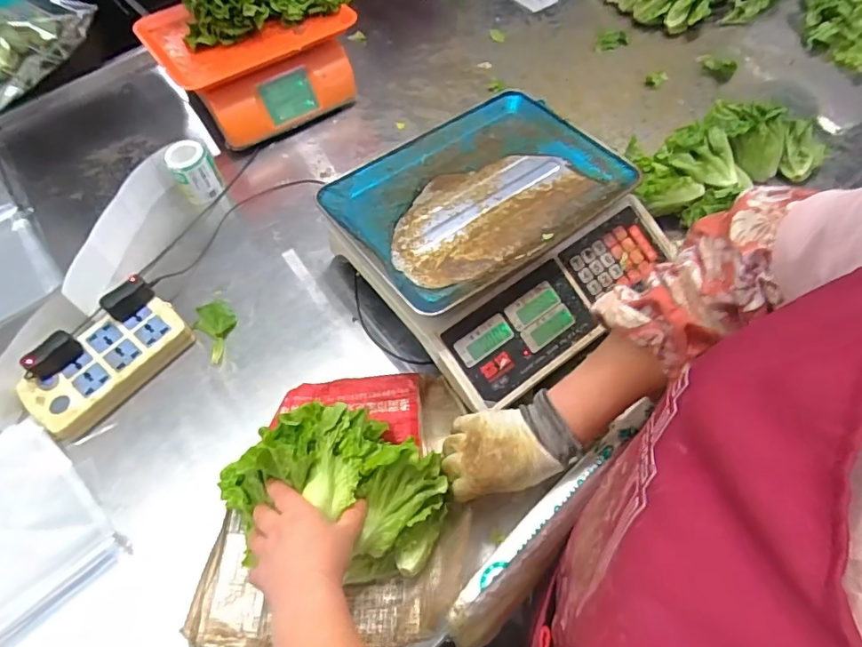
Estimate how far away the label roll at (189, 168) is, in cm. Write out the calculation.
Edge pixels: (176, 141), (212, 201)
True size ≈ 10.4 cm
Size in the image = sqrt((212 - 176)^2 + (201 - 141)^2) = 70 px
Focal length ≈ 520 px
Distance = focal length * true size / size in the image = 520 * 10.4 / 70 = 77.3 cm
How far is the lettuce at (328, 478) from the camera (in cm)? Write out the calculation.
Edge pixels: (226, 465), (426, 564)
True size ≈ 20.9 cm
Size in the image = sqrt((426 - 226)^2 + (564 - 465)^2) = 223 px
Distance = focal length * true size / size in the image = 520 * 20.9 / 223 = 48.7 cm
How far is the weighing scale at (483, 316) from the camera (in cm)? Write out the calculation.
Edge pixels: (409, 139), (588, 350)
True size ≈ 34.2 cm
Size in the image = sqrt((588 - 409)^2 + (350 - 139)^2) = 277 px
Distance = focal length * true size / size in the image = 520 * 34.2 / 277 = 64.2 cm
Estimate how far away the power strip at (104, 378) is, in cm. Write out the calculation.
Edge pixels: (35, 421), (173, 308)
True size ≈ 21.4 cm
Size in the image = sqrt((173 - 35)^2 + (421 - 308)^2) = 178 px
Distance = focal length * true size / size in the image = 520 * 21.4 / 178 = 62.5 cm
